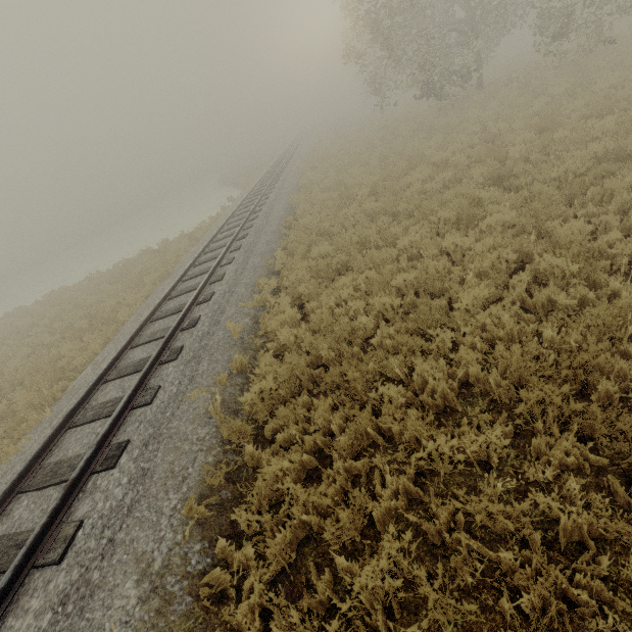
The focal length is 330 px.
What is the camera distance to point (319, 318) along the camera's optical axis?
258 inches

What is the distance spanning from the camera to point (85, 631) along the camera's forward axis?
3.39m

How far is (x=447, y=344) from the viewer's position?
4.83 meters

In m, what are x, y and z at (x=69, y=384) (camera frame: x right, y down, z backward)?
(-6.67, 1.85, -8.91)

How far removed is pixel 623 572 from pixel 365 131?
29.1 meters

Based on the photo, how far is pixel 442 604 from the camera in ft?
8.96

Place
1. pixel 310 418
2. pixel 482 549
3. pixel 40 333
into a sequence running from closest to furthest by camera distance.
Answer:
pixel 482 549 < pixel 310 418 < pixel 40 333

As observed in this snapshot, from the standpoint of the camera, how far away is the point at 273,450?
467cm

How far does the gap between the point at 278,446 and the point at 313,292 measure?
12.8 feet

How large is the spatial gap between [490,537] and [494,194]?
7.87 m

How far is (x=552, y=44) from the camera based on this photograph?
14.8m

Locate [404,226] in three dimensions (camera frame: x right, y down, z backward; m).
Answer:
(2.49, -2.52, -9.10)

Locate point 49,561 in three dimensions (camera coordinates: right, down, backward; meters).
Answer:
(-3.25, 2.98, -4.02)

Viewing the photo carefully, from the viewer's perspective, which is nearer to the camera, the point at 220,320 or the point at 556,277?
the point at 556,277

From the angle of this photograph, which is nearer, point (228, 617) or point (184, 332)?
point (228, 617)

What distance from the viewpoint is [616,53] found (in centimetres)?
1453

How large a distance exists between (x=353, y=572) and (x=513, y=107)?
58.0ft

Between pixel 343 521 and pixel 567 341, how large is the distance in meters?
3.54

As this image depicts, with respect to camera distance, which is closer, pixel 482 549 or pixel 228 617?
pixel 482 549

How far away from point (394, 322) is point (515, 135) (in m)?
8.84

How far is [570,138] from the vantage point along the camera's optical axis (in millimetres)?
8729

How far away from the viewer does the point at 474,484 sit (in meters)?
3.53

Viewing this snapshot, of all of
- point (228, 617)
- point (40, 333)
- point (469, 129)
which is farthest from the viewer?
point (40, 333)
